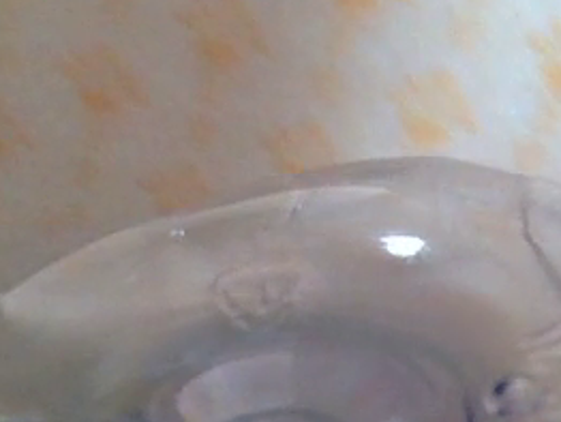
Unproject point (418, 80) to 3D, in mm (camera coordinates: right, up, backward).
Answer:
(89, 82, -545)

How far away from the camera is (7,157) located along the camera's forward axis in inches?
24.95

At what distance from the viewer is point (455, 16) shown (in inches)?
20.66

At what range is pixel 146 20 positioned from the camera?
1.872 ft

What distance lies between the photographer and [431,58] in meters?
0.54

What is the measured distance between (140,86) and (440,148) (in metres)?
0.20

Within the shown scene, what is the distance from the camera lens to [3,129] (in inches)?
24.63

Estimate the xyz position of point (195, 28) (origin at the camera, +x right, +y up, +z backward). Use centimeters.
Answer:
(-5.3, 11.5, -56.6)

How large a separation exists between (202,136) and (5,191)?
0.16 meters

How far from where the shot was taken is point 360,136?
1.863 feet

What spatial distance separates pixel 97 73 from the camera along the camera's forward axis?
593 millimetres

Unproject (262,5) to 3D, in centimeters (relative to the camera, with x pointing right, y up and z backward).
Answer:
(-1.0, 12.7, -55.0)

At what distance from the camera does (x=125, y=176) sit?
24.36 inches

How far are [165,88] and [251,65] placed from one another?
62mm

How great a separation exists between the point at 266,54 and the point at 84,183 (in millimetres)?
169

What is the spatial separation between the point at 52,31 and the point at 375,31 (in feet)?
0.70

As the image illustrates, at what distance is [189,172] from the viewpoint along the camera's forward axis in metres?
0.61
